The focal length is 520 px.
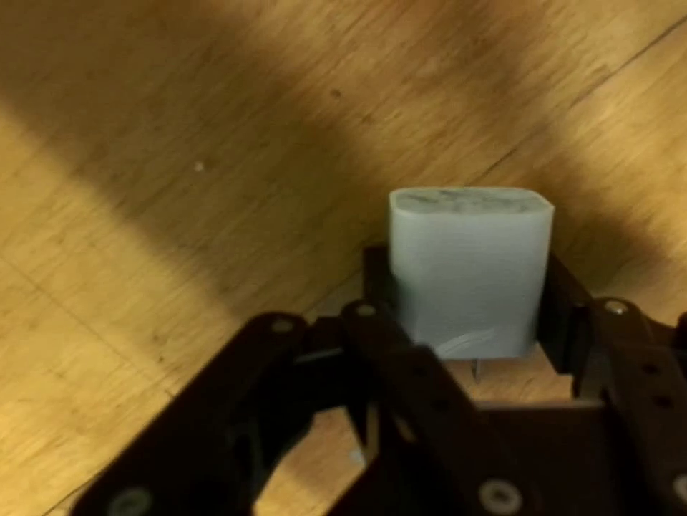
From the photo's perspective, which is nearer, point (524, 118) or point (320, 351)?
point (320, 351)

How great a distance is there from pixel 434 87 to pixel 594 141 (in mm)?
49

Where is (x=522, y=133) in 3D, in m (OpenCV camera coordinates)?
(0.051, -0.035, 0.146)

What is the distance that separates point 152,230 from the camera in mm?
161

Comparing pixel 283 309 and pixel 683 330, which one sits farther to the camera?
pixel 283 309

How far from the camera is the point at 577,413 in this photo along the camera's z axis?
0.295 feet

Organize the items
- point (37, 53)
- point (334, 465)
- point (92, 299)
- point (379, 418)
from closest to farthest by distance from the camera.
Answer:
point (379, 418) < point (37, 53) < point (92, 299) < point (334, 465)

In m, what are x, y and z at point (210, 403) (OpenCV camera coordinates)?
(-0.023, 0.025, 0.093)

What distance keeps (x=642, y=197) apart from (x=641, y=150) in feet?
0.047

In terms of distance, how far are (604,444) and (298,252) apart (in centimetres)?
10.2

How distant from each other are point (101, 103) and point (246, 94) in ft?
0.130

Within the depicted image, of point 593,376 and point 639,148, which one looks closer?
point 593,376

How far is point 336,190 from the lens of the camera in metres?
0.154

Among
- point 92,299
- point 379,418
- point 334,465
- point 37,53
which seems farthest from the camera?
point 334,465

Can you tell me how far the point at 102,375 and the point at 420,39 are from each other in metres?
0.146

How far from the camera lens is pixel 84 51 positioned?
0.469ft

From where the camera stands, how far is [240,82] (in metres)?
0.144

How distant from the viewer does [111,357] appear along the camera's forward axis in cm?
17.8

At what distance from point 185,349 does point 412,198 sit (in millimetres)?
91

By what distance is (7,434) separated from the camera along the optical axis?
190 mm

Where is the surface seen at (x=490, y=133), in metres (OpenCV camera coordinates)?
(0.042, -0.035, 0.147)

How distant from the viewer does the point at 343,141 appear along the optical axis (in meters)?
0.149

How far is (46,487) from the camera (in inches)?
7.81
